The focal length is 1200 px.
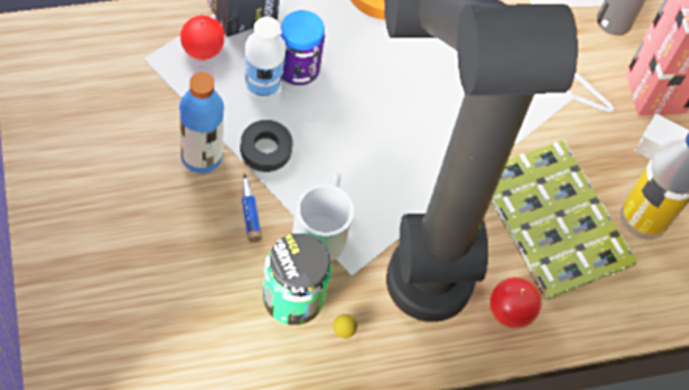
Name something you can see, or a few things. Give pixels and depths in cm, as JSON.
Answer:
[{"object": "box", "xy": [683, 47], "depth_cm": 149.2}, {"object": "book", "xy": [559, 221], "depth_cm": 152.7}]

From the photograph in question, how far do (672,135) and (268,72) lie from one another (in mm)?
535

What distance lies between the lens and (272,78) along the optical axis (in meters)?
1.534

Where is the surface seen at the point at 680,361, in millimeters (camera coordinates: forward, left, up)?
(2352, -649, -321)

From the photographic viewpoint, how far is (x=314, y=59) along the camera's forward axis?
154.8cm

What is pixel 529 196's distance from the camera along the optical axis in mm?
1540

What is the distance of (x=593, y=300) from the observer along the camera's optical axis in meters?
1.496

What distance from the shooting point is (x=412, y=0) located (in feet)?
3.847

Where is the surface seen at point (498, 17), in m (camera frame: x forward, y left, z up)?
(1.029, -0.132, 0.152)

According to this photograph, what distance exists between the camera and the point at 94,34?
1.605 m

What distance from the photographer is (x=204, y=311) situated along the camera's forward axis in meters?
1.435

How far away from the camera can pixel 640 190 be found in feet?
4.874

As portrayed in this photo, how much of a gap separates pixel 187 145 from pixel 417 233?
12.45 inches

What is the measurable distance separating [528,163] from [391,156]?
17.8 cm

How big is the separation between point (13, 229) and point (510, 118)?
0.669 m
